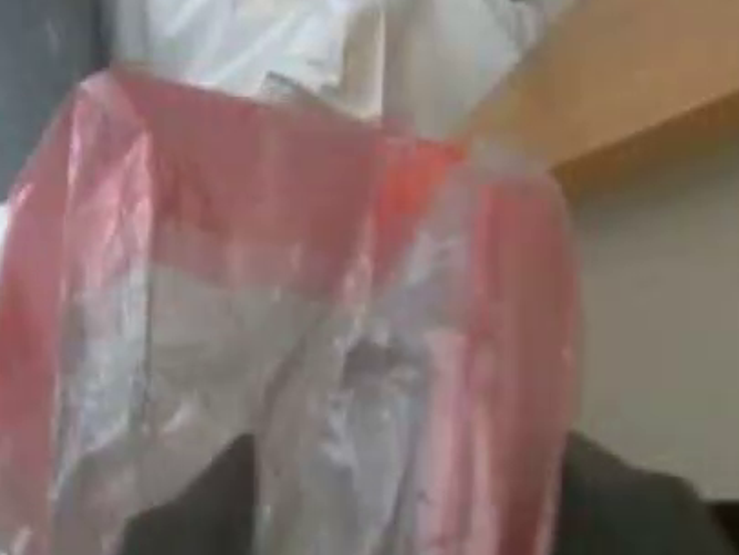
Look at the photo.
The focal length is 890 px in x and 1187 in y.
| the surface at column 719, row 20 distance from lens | 44 cm. |
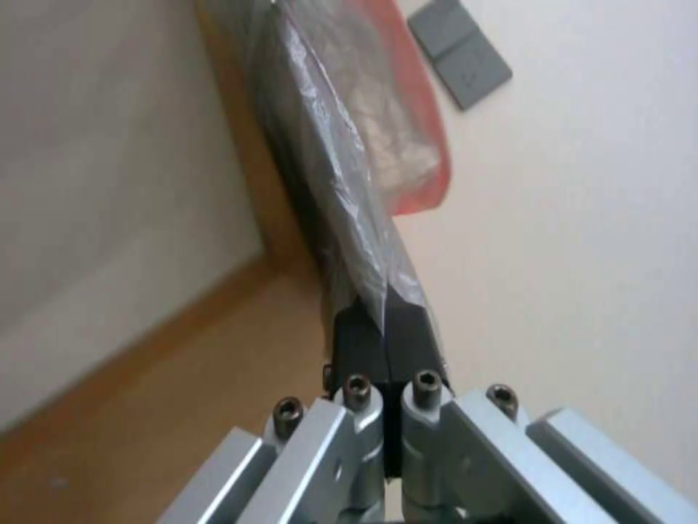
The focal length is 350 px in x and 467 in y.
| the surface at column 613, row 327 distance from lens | 41 cm. |
